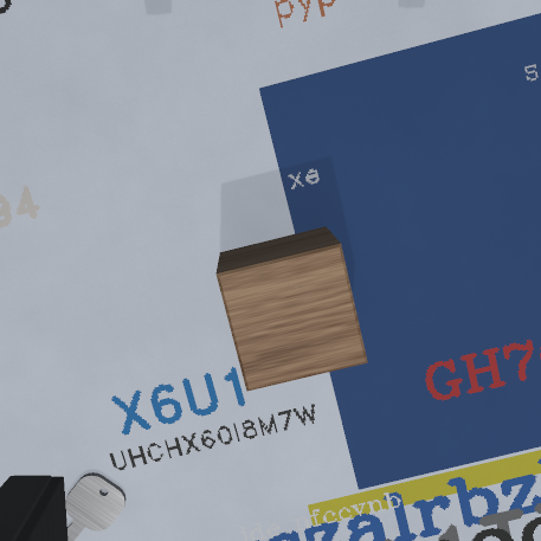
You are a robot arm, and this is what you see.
Would you say the key at (94, 504) is left or right of the gripper?
That's left.
Where does the point at (51, 374) sit, left or right, with respect to the gripper?
I'd say left.
In the wrist cam view, is the block at (290, 308) up or down from where the gripper points, and by how much?
Jog 0.4 cm up.
How far across, left or right, is the point at (94, 445) from the jaws?
About 8.3 cm left, I think.
What horizontal-and-vertical displacement aligns the gripper with the point at (64, 2)?
Slide 8.7 cm left and 12.0 cm up.
Measured only along the gripper's pointing direction, how far away from the fingertips is the block at (290, 308)?
13.7 cm from the fingertips.
